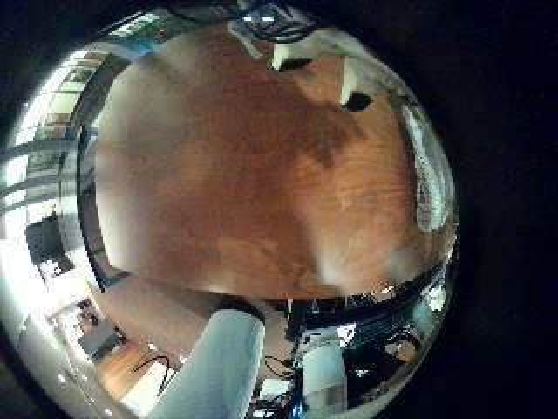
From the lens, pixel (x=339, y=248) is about four inches away.
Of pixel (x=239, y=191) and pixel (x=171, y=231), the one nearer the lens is pixel (x=239, y=191).
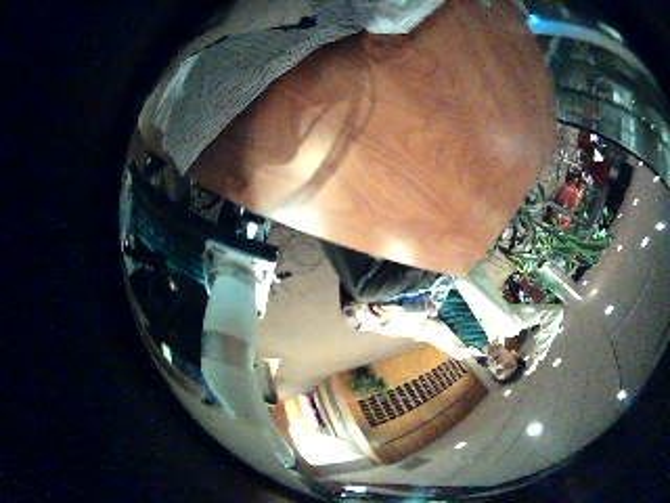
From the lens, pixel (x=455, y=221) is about eleven inches away.
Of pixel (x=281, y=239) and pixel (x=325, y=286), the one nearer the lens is pixel (x=281, y=239).
